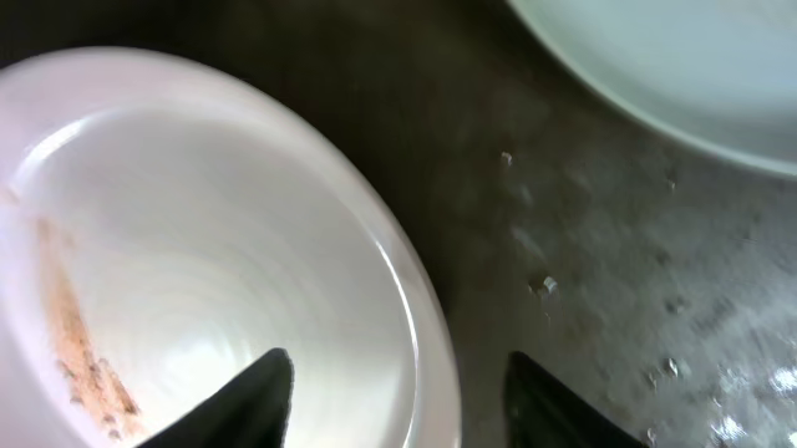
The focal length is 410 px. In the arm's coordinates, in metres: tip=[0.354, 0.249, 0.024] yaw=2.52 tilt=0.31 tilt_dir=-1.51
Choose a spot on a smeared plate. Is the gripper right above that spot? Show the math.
Smeared plate: at (187, 274)
Spot straight below the gripper: (413, 320)
Offset right in the picture ~ -0.077 m
Offset up in the picture ~ 0.009 m
Picture right, in the arm's axes = (cos(yaw), sin(yaw)) = (cos(2.52), sin(2.52)) = (-0.813, 0.582)
Picture up, in the arm's axes = (-sin(yaw), cos(yaw)) = (-0.582, -0.813)
Move = offset right * picture right + offset up * picture up = -0.077 * (-0.813, 0.582) + 0.009 * (-0.582, -0.813) = (0.057, -0.052) m
Target = tip + move = (0.354, 0.249) + (0.057, -0.052) = (0.411, 0.197) m
Length of the move = sqrt(0.057**2 + (-0.052)**2) = 0.077 m
Lined up (within 0.02 m)? 0.077 >= 0.02, so no
